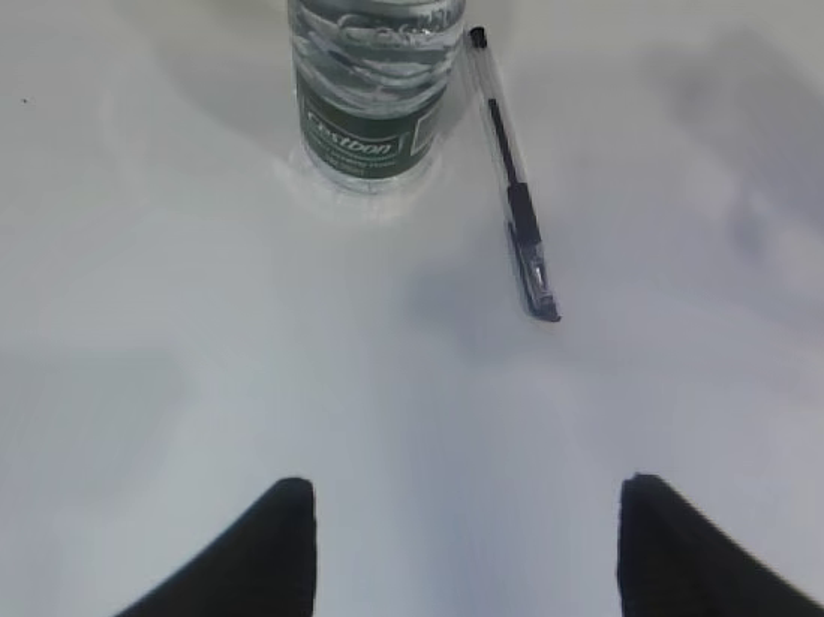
(1) Estimate the vertical offset, in the gripper frame, from the end-effector axis to the bottle. Use cm. No need to be exact. Format: JSON Count up as positive.
Solution: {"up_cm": 7}
(2) What forward advance puts the fingertips level with the bottle in cm? No need to be exact. Format: JSON
Solution: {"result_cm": 16}
(3) How far do the fingertips need to slide left or right to match up with the pen near 520,213 in cm? No need to be exact. Format: JSON Use signs: + is right.
Solution: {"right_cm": 3}
(4) What is the depth gap between the gripper fingertips and the pen near 520,213, along the approach direction only in cm? No need to be exact. Format: JSON
Solution: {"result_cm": 24}
(5) Say whether the arm needs to shift left or right to align with the bottle. Format: JSON
Solution: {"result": "left"}
